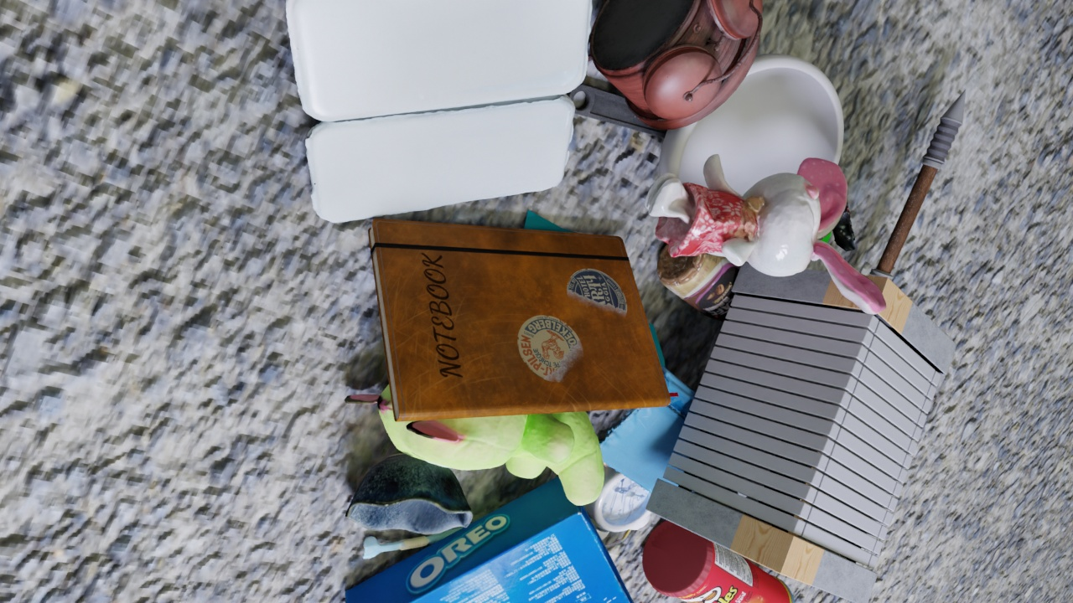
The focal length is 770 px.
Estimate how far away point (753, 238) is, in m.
0.57
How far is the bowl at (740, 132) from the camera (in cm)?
67.7
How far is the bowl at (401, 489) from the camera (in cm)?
66.7
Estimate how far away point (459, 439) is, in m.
0.59
